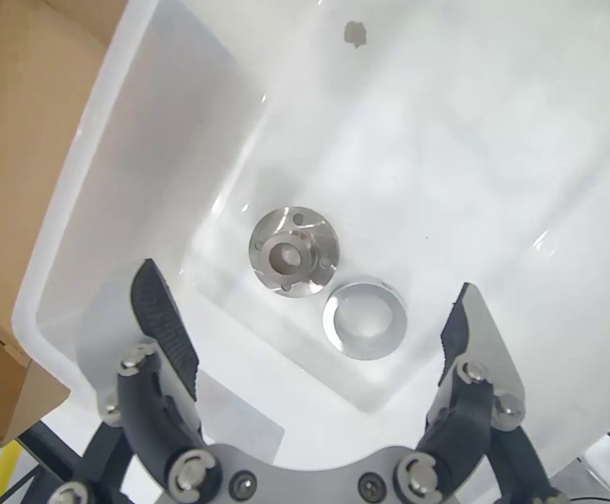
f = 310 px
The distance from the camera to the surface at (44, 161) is 22 cm.
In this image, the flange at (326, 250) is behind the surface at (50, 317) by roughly 5 cm.
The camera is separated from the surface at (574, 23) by 15 cm.
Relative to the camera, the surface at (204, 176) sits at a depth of 19 cm.
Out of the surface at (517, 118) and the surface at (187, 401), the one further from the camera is the surface at (517, 118).
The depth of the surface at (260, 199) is 20 cm.
